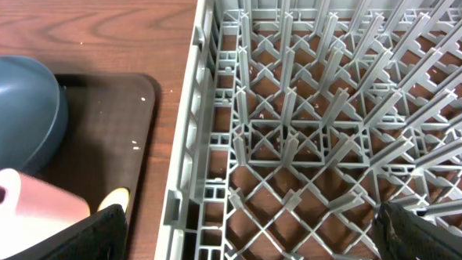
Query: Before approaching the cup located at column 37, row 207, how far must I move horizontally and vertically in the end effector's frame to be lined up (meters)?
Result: left 0.192 m, down 0.088 m
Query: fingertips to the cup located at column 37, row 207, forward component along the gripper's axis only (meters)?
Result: 0.108 m
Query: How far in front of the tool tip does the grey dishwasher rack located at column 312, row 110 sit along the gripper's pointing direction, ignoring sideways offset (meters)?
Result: 0.240 m
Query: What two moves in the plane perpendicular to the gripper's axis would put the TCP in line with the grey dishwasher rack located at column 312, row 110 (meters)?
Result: right 0.084 m, down 0.040 m
